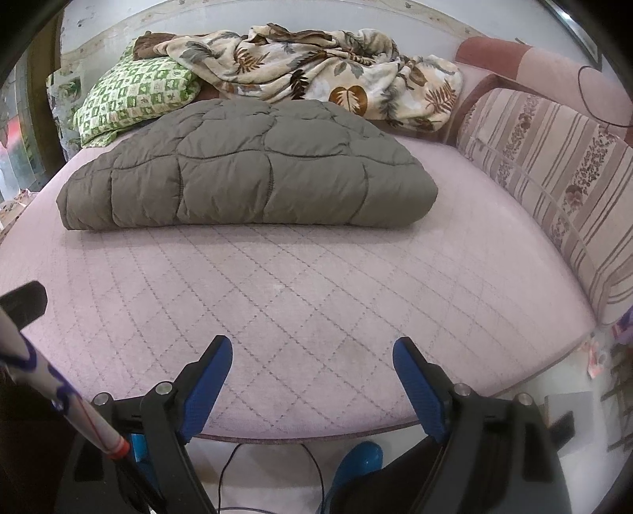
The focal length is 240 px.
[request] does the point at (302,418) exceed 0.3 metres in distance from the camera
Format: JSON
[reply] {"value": false}
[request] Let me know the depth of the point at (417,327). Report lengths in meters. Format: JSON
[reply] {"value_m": 0.207}
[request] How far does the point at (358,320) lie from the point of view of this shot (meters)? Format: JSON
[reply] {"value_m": 0.208}
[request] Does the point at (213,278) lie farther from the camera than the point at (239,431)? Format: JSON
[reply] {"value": true}
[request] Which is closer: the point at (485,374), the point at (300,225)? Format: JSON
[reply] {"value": "point at (485,374)"}
